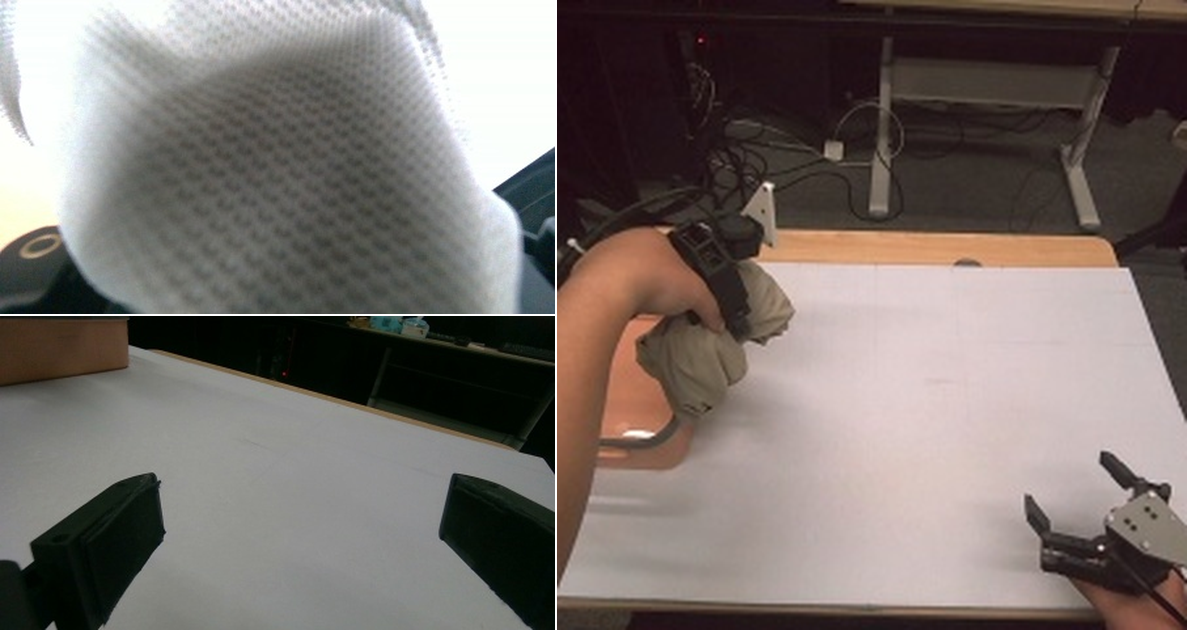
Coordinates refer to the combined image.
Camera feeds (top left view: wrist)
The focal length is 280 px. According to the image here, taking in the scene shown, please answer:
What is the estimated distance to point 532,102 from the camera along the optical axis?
0.259 m

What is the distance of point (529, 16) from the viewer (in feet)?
0.771

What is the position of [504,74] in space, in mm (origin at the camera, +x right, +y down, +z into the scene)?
(203, -72, 250)

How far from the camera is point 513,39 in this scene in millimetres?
241

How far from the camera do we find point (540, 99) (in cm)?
25.9

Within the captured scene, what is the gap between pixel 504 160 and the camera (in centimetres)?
27.6

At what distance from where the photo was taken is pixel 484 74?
249 millimetres

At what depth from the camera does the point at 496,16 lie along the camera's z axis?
23.3 cm

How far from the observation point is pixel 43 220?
0.273 m

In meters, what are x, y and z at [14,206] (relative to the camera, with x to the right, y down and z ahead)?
(-0.249, 0.047, 0.267)

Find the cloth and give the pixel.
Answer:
[275,171]

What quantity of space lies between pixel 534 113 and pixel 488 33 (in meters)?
0.092
